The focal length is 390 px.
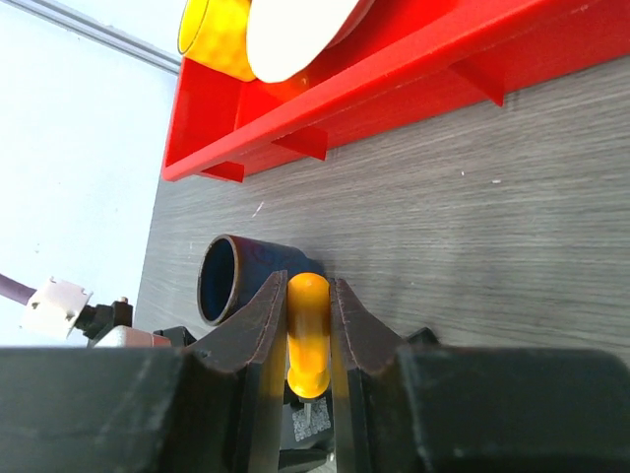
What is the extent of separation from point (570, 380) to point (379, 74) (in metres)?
0.161

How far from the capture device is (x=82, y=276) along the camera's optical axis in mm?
727

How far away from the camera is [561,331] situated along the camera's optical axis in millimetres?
165

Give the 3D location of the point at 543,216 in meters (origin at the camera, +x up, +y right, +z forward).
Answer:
(0.009, 0.107, 0.179)

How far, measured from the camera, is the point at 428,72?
16.0cm

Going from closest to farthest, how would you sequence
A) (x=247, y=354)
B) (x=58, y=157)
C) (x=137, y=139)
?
(x=247, y=354)
(x=58, y=157)
(x=137, y=139)

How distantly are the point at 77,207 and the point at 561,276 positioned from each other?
0.790 meters

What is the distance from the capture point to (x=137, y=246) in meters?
0.774

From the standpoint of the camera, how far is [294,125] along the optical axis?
23.1 cm

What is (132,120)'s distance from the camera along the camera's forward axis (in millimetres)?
778

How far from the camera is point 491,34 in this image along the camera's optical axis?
134 millimetres

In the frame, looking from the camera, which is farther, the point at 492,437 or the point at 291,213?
the point at 291,213

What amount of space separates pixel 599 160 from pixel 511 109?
0.053 metres

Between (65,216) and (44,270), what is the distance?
10.4 cm

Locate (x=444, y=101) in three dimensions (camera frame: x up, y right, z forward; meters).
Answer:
(0.075, 0.071, 0.213)

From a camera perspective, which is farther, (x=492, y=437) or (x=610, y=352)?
(x=610, y=352)

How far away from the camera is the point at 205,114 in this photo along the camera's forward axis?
17.87 inches

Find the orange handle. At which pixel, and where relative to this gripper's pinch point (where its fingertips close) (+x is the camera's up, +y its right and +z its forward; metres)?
(308, 331), offset (-0.015, 0.000, -0.018)
